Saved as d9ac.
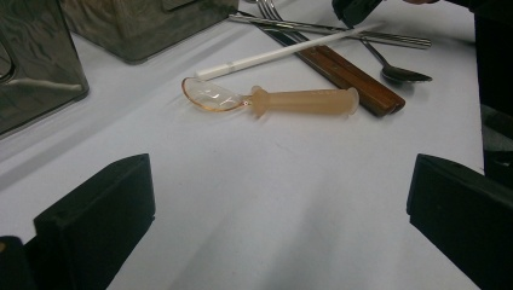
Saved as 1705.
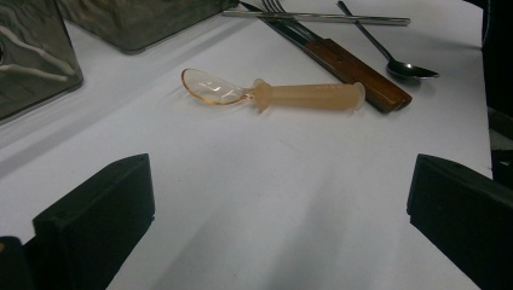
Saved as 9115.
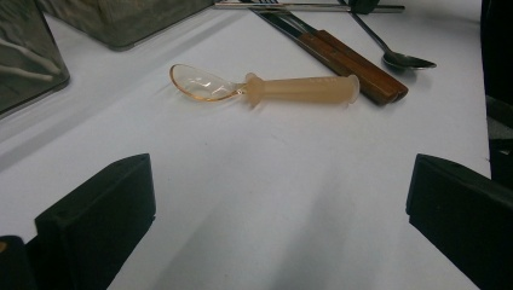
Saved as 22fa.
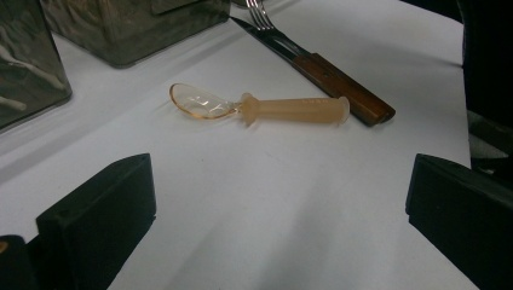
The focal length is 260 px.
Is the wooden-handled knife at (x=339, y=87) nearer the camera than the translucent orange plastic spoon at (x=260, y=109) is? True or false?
False.
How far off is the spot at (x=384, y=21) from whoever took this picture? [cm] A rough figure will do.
39 centimetres.
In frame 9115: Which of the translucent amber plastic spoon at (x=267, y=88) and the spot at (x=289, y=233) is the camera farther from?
The translucent amber plastic spoon at (x=267, y=88).
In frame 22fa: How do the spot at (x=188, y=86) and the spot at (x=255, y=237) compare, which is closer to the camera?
The spot at (x=255, y=237).
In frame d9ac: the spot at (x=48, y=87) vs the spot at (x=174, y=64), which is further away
The spot at (x=174, y=64).
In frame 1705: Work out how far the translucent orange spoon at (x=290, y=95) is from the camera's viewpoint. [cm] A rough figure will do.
18 centimetres.
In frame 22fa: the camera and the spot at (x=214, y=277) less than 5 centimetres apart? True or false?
False.
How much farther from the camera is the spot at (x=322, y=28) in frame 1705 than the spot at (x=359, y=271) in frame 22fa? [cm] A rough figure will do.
15 centimetres.
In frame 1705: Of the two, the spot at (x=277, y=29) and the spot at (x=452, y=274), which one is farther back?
The spot at (x=277, y=29).
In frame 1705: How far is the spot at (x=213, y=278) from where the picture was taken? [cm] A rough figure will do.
11 centimetres.
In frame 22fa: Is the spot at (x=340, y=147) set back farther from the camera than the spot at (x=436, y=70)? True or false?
False.
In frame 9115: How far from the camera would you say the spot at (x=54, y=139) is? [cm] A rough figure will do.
14 centimetres.
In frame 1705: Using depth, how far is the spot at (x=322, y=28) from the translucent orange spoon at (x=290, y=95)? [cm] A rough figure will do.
14 centimetres.
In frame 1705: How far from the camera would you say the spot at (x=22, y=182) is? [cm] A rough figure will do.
12 centimetres.
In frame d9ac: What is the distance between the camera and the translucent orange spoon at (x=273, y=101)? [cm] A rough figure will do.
19 centimetres.
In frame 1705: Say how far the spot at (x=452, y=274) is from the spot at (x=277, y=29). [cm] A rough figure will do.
23 centimetres.
